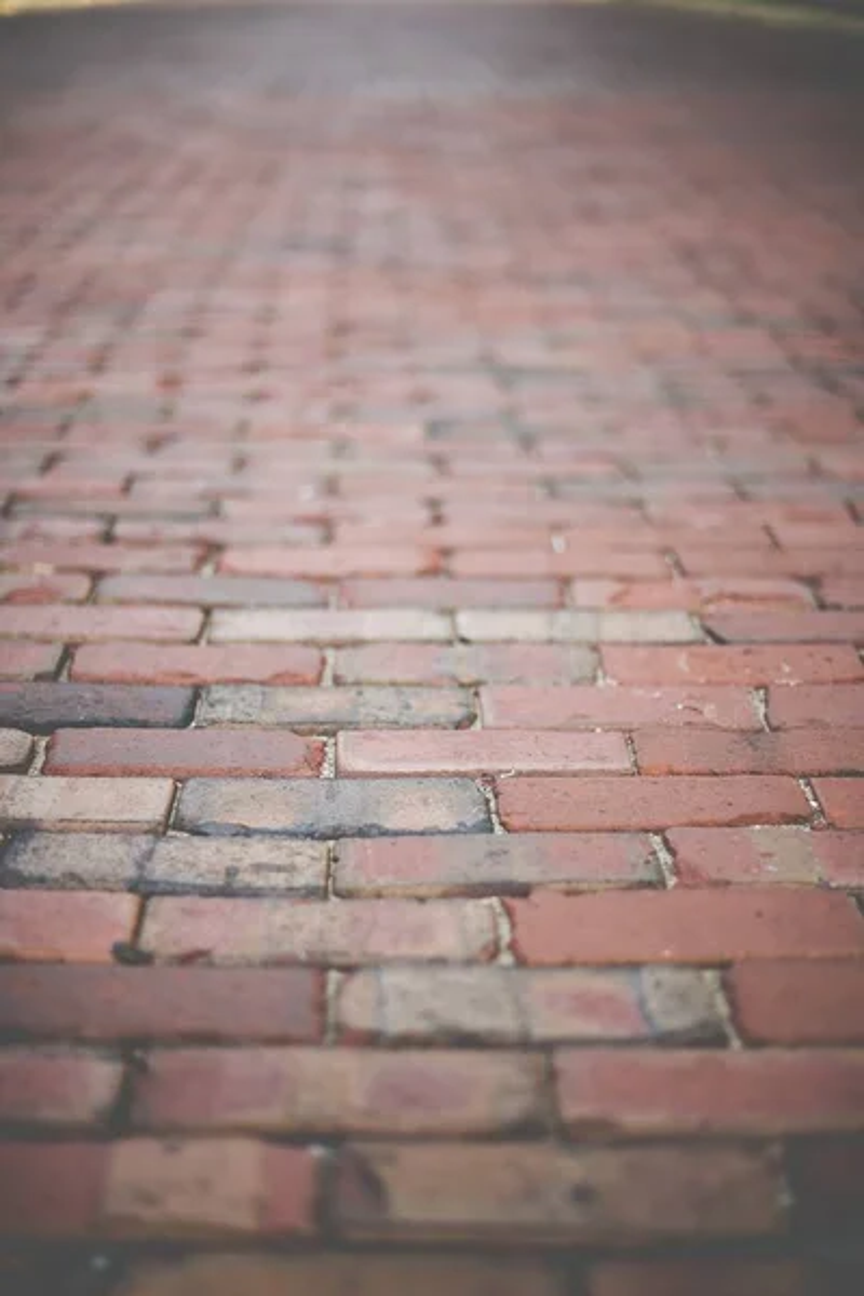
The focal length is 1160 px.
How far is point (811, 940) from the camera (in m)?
0.637
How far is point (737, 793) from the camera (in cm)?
72.4
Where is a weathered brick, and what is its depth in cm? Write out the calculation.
Location: (560, 1191)
Endpoints: (335, 1195), (780, 1195)
Size in the image = 780 - 335 = 445 px
Physical size ≈ 20.3 cm
Distance = focal length · physical size / size in the image = 1160 · 20.3 / 445 = 52.9 cm
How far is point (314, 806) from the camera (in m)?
0.708
